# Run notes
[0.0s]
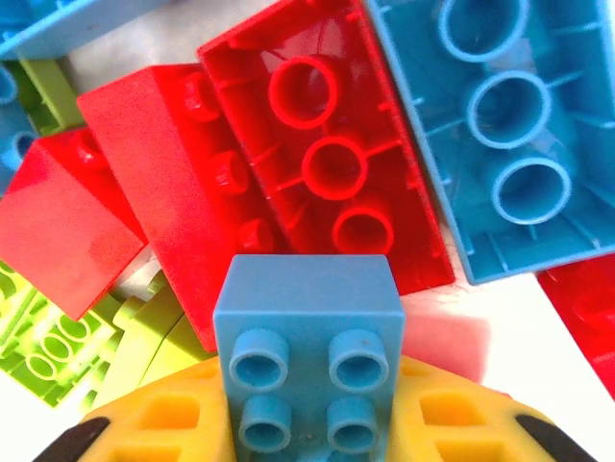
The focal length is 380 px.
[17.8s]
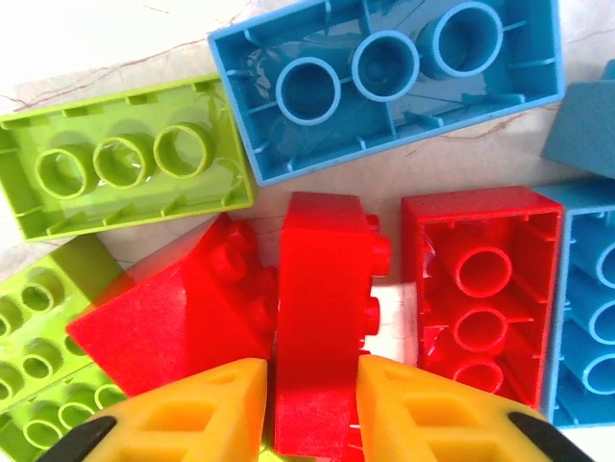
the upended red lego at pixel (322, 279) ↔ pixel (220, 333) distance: 2.7 cm
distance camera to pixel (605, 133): 7.9 cm
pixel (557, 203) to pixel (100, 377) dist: 13.9 cm
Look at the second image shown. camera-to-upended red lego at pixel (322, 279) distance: 8.2 cm
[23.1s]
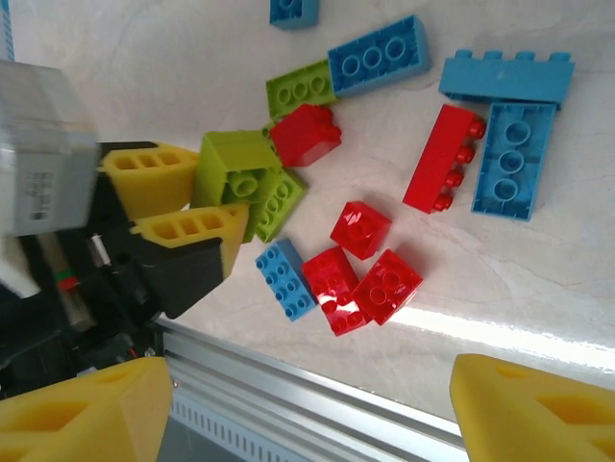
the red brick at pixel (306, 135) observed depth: 27.4 cm
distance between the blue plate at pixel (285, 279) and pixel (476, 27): 22.3 cm
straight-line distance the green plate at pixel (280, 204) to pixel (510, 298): 18.5 cm
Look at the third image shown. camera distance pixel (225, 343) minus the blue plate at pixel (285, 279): 8.2 cm
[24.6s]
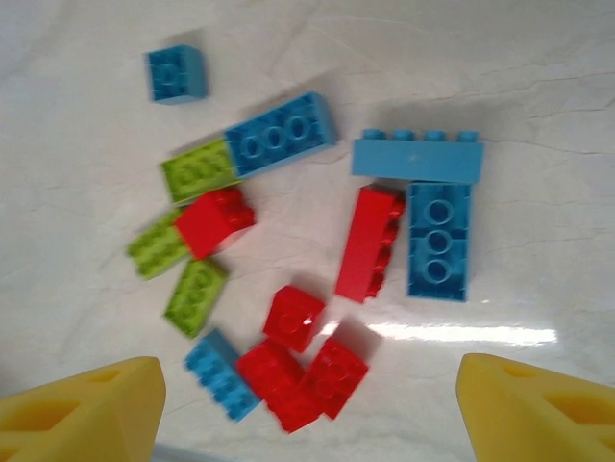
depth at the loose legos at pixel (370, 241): 20.4 cm
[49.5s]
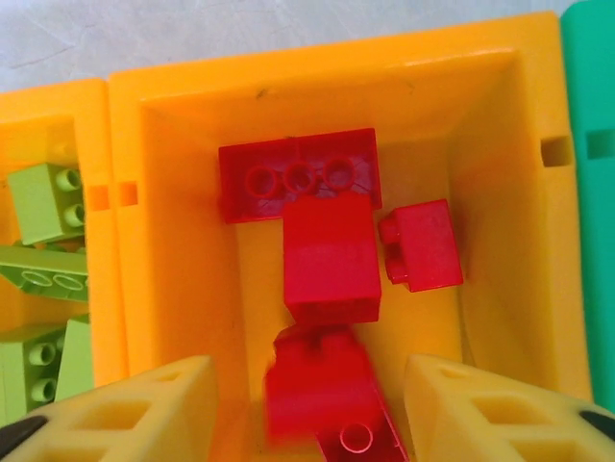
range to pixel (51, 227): 15.7 cm
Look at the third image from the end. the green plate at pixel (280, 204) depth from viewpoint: 32.1 cm
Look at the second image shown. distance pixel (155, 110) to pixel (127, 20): 2.3 cm
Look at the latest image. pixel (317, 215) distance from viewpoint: 13.6 cm
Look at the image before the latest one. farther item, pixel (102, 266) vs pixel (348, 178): Pixel (102, 266)
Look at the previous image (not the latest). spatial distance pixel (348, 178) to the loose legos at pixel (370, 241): 4.9 cm
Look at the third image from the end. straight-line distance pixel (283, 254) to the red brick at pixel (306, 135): 10.0 cm
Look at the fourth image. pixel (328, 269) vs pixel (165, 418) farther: Pixel (165, 418)
